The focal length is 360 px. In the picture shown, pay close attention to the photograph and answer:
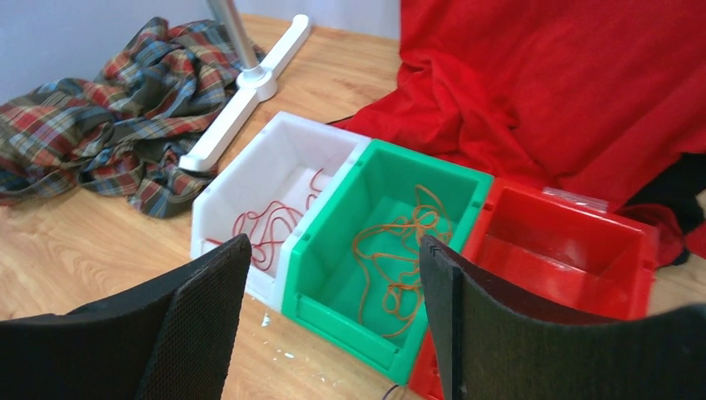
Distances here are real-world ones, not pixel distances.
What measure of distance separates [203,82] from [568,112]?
46.4 cm

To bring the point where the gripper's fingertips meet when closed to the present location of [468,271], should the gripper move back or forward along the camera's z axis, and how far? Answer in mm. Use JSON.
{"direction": "back", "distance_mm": 47}

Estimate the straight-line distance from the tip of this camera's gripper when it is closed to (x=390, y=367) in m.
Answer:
0.163

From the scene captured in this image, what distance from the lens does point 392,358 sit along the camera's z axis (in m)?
0.269

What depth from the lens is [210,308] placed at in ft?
0.345

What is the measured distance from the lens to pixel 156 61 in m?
0.507

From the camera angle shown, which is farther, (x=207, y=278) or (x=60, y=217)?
(x=60, y=217)

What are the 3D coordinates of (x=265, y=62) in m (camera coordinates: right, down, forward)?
(-0.135, -0.218, 0.574)

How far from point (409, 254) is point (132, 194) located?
1.207 ft

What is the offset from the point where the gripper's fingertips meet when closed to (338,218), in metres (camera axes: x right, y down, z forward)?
(-0.004, -0.001, 0.179)

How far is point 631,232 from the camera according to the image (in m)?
0.262

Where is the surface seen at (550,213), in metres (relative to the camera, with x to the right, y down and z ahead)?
(0.165, 0.013, 0.292)

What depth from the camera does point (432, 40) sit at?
1.461 ft

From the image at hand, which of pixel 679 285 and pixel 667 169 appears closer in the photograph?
pixel 667 169

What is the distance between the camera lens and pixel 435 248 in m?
0.126

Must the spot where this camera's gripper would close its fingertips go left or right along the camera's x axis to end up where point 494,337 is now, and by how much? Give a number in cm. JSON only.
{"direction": "right", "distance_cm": 3.6}

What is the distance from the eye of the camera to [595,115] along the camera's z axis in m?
0.280

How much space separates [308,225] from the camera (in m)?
0.306

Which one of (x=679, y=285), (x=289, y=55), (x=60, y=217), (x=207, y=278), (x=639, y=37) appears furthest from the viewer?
(x=289, y=55)

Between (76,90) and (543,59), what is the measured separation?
59.1cm

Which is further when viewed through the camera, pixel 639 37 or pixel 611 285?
pixel 611 285

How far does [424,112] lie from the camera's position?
0.414 metres

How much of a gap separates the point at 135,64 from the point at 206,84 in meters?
0.103

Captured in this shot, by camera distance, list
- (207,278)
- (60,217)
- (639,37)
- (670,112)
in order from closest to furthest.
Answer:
(207,278), (670,112), (639,37), (60,217)

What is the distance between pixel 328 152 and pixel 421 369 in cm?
23.7

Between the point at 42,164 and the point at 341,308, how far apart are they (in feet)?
1.360

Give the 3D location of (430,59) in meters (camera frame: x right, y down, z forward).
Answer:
(0.096, -0.165, 0.425)
